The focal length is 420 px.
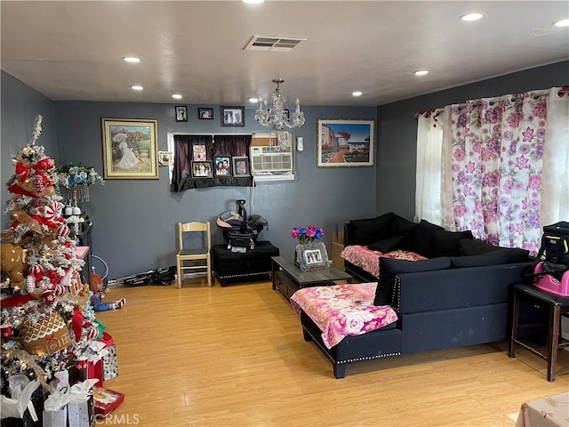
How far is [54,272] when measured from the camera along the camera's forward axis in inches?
91.3

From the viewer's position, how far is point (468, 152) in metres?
4.67

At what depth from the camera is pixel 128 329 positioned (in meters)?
4.28

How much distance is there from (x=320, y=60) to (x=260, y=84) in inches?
47.3

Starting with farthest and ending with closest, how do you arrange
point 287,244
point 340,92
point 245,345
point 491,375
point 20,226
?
point 287,244 → point 340,92 → point 245,345 → point 491,375 → point 20,226

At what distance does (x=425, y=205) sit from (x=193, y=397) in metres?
3.75

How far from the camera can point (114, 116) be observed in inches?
223

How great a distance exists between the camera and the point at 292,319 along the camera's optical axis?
4.47 meters

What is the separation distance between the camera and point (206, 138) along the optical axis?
606cm

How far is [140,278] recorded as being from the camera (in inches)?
228

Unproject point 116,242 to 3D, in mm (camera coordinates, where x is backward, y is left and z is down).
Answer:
(-5871, 2357, 404)

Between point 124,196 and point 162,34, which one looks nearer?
point 162,34

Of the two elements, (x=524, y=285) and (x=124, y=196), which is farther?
(x=124, y=196)

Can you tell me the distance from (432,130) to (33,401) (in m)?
4.90

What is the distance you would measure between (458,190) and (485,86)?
45.6 inches

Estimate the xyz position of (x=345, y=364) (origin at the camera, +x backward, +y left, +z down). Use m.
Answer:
(-3.27, -0.47, 1.17)

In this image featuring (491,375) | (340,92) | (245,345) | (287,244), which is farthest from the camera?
(287,244)

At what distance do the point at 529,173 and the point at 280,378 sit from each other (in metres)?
2.96

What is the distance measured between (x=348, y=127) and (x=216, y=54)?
376cm

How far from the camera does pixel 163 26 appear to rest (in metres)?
2.48

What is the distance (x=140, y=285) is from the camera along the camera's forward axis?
580 cm

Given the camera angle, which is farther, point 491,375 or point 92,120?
point 92,120

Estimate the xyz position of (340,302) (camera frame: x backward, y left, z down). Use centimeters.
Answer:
(-350, -47, 75)
